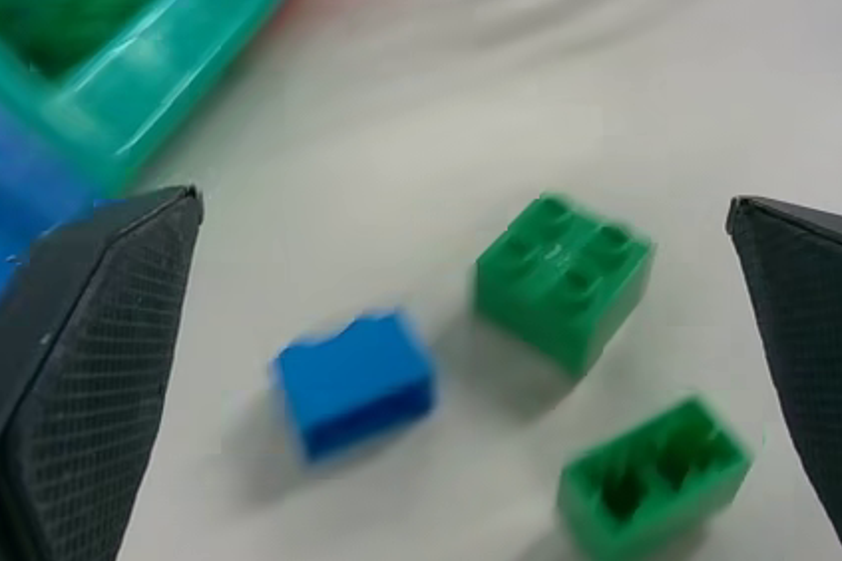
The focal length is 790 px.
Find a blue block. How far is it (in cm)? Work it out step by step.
Location: (357, 384)
Opposite edges: (287, 409), (425, 351)
Apparent span = sqrt((425 - 287)^2 + (409 - 351)^2) = 150 px
Physical span: about 3.1 cm
Depth = focal length * physical span / apparent span = 790 * 3.1 / 150 = 16.3 cm
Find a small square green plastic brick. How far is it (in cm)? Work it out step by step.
Location: (639, 490)
Opposite edges: (571, 532), (730, 433)
Apparent span = sqrt((730 - 571)^2 + (532 - 433)^2) = 187 px
Physical span: about 3.4 cm
Depth = focal length * physical span / apparent span = 790 * 3.4 / 187 = 14.4 cm
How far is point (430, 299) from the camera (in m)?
0.203
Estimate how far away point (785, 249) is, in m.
0.090
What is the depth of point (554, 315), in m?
0.174
